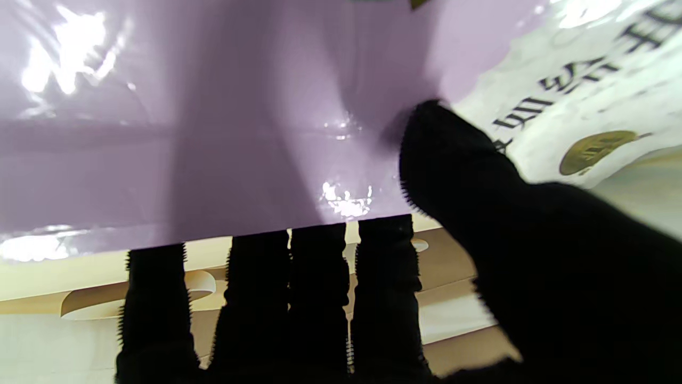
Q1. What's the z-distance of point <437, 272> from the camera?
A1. 20.5 inches

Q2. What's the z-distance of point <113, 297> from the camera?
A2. 16.6 inches

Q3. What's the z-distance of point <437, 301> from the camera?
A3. 19.7 inches

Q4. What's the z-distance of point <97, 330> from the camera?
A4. 17.2 inches

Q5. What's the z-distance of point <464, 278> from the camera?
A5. 20.3 inches

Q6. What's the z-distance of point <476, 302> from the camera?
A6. 19.7 inches

